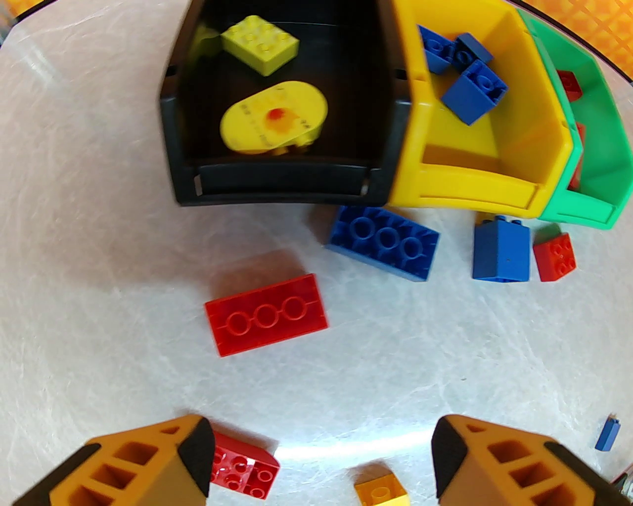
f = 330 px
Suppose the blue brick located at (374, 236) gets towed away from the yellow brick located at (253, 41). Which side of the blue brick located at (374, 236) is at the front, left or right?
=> right
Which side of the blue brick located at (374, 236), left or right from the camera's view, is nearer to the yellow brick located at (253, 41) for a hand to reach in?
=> left
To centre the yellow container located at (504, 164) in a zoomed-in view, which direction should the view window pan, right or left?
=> right
